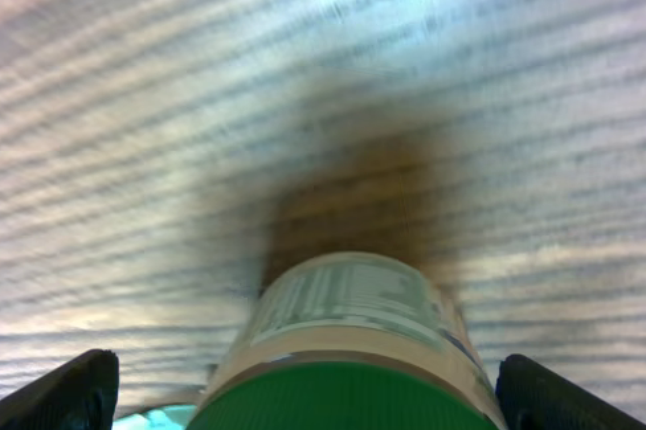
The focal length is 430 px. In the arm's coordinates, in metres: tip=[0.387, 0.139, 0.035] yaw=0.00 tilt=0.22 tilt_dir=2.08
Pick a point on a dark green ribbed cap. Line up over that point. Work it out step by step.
Dark green ribbed cap: at (323, 409)
Where the gripper would land: (324, 298)
Error right in the picture ≈ 0.006 m
Error up in the picture ≈ 0.014 m, ignoring height (the point only appears below the landing spot because of the viewpoint)
Picture right, in the arm's axes = (cos(yaw), sin(yaw)) = (cos(0.00), sin(0.00)) = (1.000, 0.000)
Picture up, in the arm's axes = (-sin(yaw), cos(yaw)) = (0.000, 1.000)
Move = error right × picture right + error up × picture up = 0.006 × (1.000, 0.000) + 0.014 × (0.000, 1.000) = (0.006, 0.014) m
Target = tip + move = (0.387, 0.139) + (0.006, 0.014) = (0.393, 0.153) m
Distance to move = √(0.006² + 0.014²) = 0.015 m
Lined up before the move (within 0.02 m)? 0.015 < 0.02, so yes
